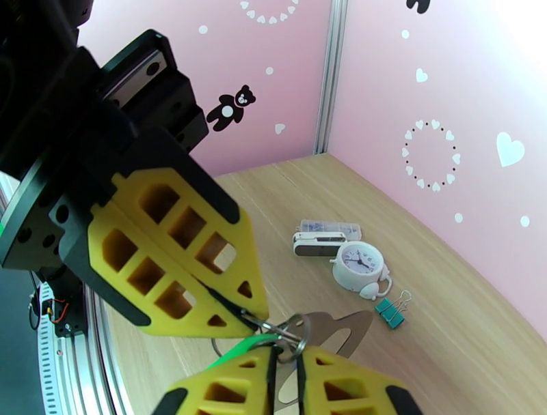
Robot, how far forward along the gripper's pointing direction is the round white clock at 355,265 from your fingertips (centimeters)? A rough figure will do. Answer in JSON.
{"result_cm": 34}

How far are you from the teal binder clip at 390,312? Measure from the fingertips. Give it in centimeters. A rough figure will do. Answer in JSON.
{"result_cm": 39}

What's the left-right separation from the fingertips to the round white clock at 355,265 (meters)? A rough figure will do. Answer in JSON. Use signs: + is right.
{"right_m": 0.12}

